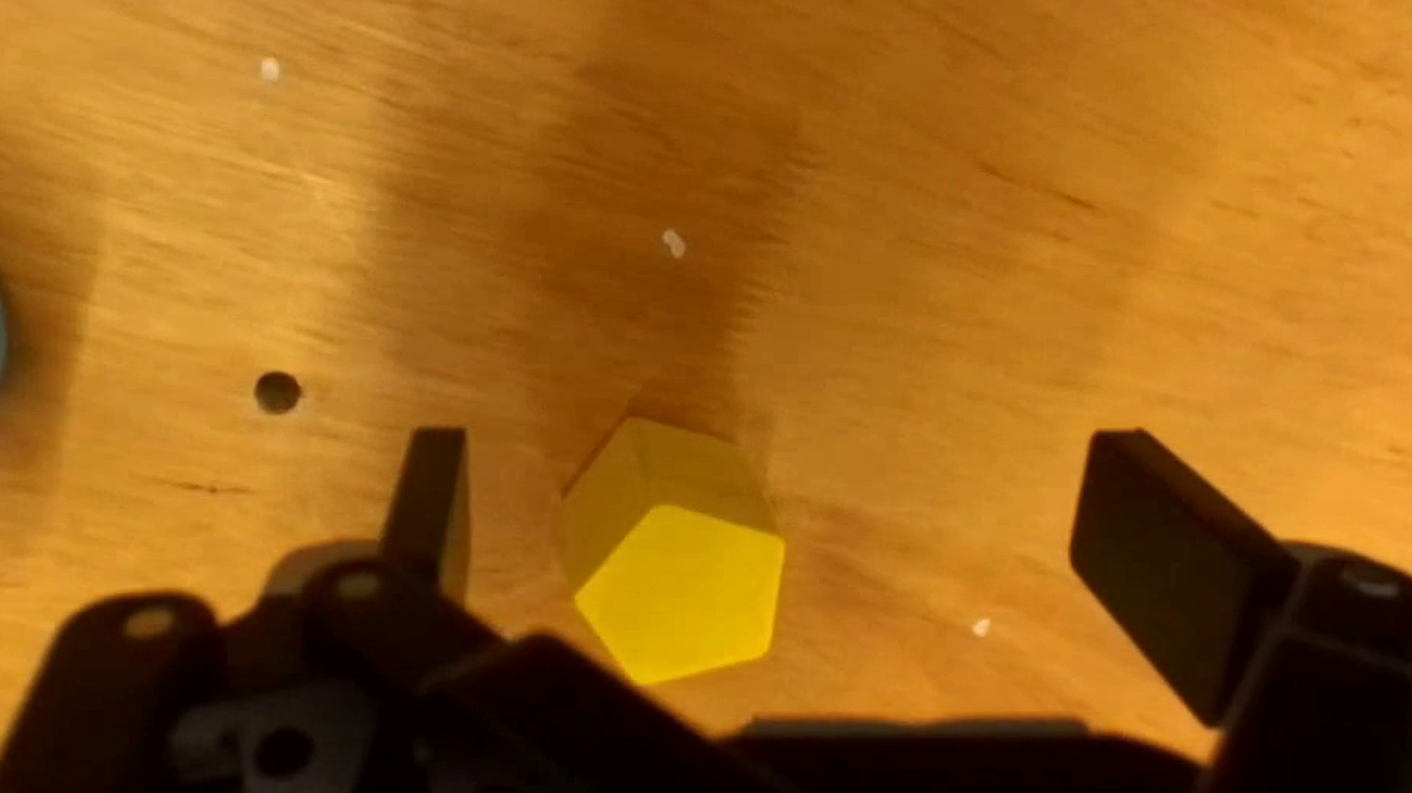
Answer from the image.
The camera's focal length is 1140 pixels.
Grasp planning: width of the yellow block at column 682, row 595?
a. 2.0 centimeters
b. 4.0 centimeters
c. 1.0 centimeters
d. 0.5 centimeters
b. 4.0 centimeters
